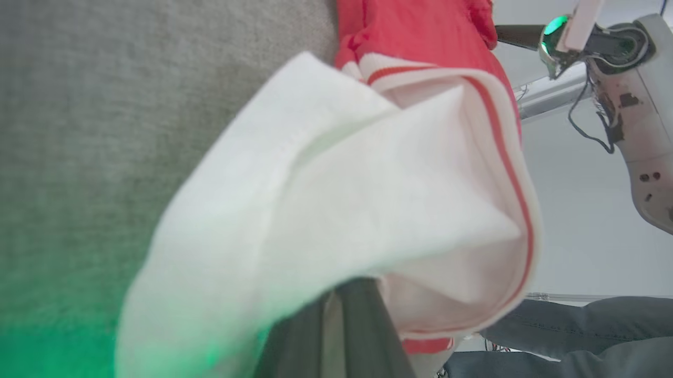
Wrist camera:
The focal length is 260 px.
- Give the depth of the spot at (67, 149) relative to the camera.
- about 4.8 centimetres
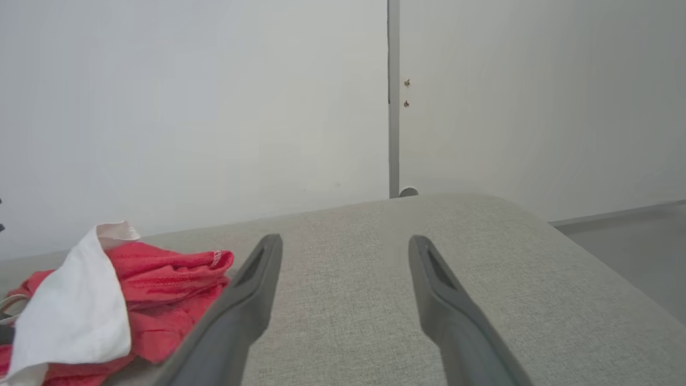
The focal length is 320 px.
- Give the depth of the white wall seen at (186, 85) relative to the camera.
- about 46.2 centimetres
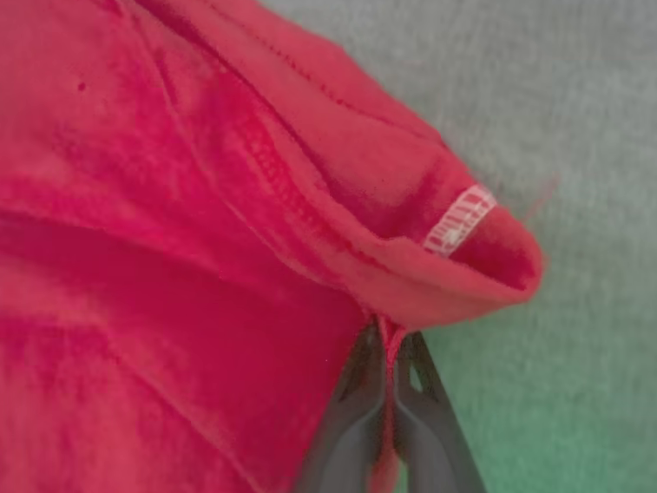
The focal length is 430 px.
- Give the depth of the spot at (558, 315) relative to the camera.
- about 12.0 centimetres
